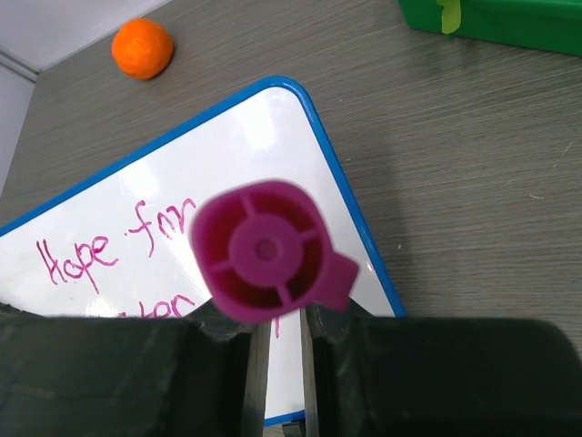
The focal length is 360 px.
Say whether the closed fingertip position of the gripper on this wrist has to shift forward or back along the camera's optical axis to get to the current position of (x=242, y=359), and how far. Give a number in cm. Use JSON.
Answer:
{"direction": "back", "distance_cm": 9.0}

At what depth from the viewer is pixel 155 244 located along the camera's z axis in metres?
0.24

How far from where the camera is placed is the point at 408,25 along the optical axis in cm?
31.3

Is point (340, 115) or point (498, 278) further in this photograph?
point (340, 115)

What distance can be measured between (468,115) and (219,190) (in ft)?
0.65

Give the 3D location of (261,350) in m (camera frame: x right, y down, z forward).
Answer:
(-0.008, 0.034, 0.093)

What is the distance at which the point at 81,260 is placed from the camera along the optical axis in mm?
256

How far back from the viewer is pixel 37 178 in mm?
600

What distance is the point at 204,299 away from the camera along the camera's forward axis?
23.8 centimetres

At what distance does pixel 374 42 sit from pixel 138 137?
12.98 inches

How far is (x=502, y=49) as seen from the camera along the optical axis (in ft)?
0.90

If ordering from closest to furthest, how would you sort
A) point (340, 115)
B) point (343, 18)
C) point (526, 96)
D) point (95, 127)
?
point (526, 96) → point (340, 115) → point (343, 18) → point (95, 127)

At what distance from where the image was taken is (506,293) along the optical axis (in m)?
0.23

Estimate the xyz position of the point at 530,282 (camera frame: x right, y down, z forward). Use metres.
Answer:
(0.151, 0.041, 0.223)

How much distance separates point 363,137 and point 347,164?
0.091 feet

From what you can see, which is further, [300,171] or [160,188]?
[160,188]

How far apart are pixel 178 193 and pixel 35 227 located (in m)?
0.12

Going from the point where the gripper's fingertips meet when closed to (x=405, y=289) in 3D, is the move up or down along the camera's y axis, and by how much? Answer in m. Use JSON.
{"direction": "down", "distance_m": 0.034}

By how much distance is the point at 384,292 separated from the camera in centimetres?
21.1

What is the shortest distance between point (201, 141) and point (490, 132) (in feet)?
0.68

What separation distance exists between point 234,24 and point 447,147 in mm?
326

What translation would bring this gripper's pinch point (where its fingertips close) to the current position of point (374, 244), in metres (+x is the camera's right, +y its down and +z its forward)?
(0.051, -0.003, 0.059)

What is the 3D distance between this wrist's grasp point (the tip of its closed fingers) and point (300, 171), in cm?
7.2

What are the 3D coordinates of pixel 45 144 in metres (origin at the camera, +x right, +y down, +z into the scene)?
(-0.435, -0.130, 0.622)

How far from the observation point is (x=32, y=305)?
27.6cm

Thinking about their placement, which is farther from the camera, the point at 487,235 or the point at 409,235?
the point at 409,235

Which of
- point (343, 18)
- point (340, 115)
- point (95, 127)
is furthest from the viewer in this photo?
point (95, 127)
